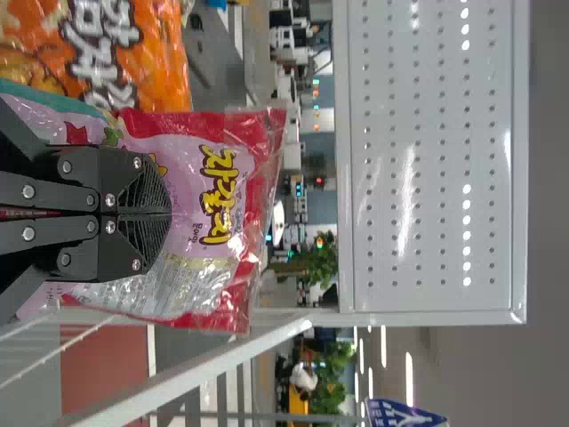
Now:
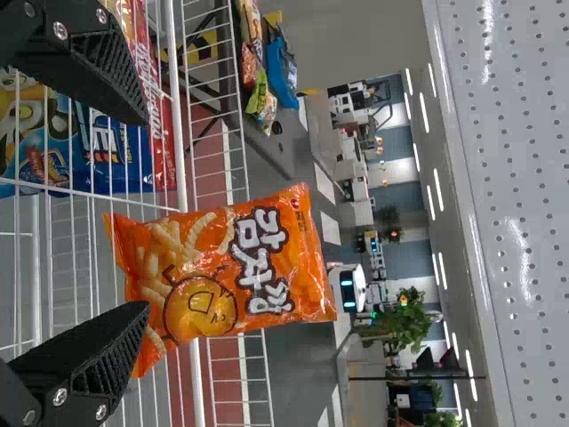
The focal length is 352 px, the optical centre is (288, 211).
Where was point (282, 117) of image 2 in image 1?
[205, 16]
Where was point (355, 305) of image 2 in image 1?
[271, 238]
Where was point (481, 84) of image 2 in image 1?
out of view
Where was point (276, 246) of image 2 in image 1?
[123, 40]
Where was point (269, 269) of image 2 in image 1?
[112, 64]
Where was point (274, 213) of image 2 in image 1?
[125, 2]
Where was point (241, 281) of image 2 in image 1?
[72, 66]
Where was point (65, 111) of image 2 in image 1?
out of view
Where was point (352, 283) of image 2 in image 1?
[271, 218]
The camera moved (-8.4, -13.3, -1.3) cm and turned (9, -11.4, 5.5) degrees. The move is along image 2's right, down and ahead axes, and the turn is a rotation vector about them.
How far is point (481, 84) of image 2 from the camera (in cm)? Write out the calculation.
Same point in image 1: out of view, so can't triangulate
Estimated depth ≈ 38.3 cm
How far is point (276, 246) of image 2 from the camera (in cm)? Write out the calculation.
Same point in image 1: (123, 40)
Lens distortion: small
Without the rotation = (123, 40) rotated by (-9, 11.4, -5.5) degrees = (198, 124)
Disparity in y = 124 - 246 = -122 px
Pixels from centre = 124 - 211 = -87 px
Depth = (focal length * move down - pixels from centre * move ahead) / disparity = (352 * (-13.3) - (-87) * (-1.3)) / (-122) = (-4681.6 - 113.1) / (-122) = -4794.7 / (-122) = 39.3 cm
